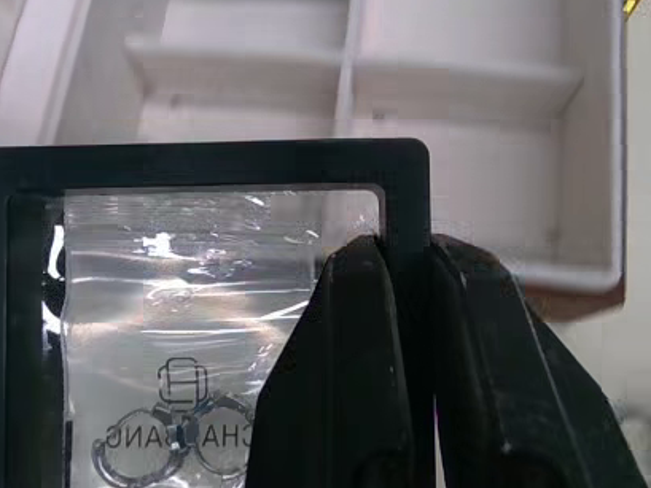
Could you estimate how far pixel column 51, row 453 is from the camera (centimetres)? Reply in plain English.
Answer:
I'd estimate 10 centimeters.
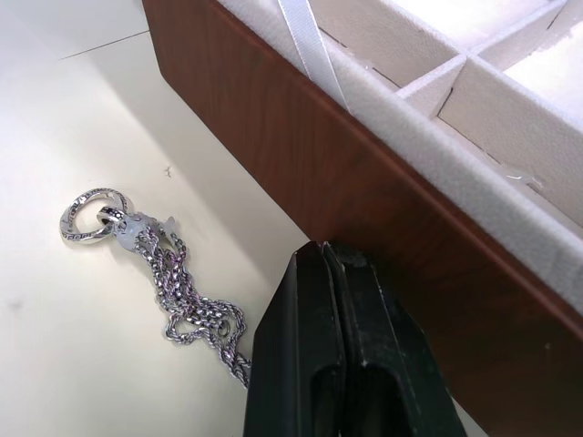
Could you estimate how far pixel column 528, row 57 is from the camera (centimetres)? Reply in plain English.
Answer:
I'd estimate 16 centimeters.
